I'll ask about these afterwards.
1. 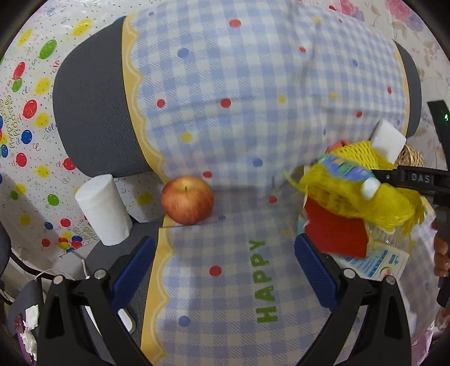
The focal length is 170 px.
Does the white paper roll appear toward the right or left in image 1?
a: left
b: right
a
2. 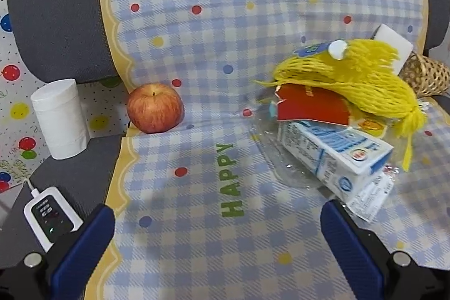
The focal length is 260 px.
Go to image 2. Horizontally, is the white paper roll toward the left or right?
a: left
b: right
a
